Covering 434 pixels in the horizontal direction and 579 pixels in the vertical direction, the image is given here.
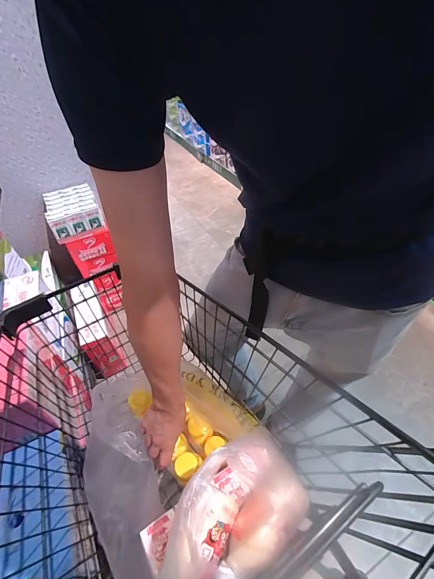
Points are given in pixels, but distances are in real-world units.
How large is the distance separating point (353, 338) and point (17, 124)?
1.379 metres

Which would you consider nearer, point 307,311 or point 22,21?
point 307,311

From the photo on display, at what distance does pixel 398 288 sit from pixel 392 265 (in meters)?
0.041

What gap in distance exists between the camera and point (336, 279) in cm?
39.3

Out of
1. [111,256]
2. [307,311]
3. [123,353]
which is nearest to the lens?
[307,311]

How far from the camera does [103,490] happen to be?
50.4 centimetres

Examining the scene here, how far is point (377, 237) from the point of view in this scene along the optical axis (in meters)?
0.333

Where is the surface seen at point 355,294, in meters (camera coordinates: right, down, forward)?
(0.193, 0.006, 0.397)

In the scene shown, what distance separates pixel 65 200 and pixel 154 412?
1.059m

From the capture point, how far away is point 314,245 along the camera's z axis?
1.231ft

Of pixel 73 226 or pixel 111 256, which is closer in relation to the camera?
pixel 73 226

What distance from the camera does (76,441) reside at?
25.32 inches

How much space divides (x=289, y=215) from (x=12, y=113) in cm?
124.5

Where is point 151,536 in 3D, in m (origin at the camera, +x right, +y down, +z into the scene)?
(-0.086, 0.321, 0.368)

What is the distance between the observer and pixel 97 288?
1.360 m

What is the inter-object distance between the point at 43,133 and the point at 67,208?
0.312 metres

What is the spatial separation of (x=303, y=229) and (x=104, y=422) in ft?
1.812

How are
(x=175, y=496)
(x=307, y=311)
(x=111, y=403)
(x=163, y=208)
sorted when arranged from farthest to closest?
(x=111, y=403) → (x=175, y=496) → (x=307, y=311) → (x=163, y=208)

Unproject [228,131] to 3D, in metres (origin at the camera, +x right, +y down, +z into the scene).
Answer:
(0.013, -0.171, 0.306)

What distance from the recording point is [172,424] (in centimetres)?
50.2

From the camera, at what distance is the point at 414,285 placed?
360mm

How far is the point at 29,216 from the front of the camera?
1.363m

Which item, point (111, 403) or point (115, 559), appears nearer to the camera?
point (115, 559)
